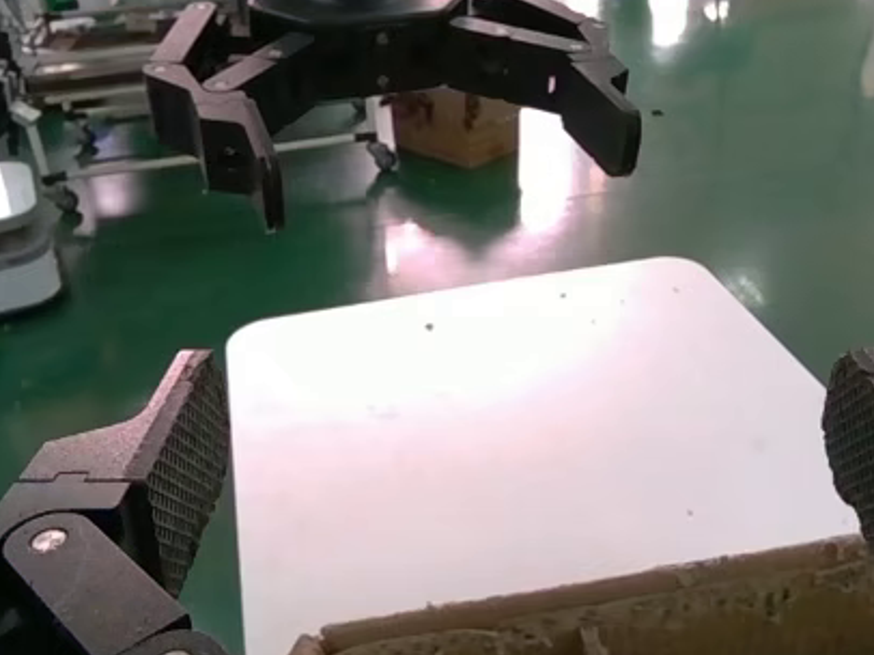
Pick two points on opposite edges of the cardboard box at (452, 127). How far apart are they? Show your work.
Actual span: about 43.7 cm
Opposite edges: (392, 113), (517, 143)
Apparent span = sqrt((517 - 392)^2 + (143 - 113)^2) = 129 px
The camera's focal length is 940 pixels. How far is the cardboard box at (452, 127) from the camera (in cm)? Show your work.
Distance from the camera = focal length * actual span / apparent span = 940 * 43.7 / 129 = 318.4 cm
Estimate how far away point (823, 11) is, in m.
4.56
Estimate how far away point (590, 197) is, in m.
2.91
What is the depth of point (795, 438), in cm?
87.3
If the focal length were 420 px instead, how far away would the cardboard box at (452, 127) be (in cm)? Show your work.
Distance from the camera = focal length * actual span / apparent span = 420 * 43.7 / 129 = 142.3 cm
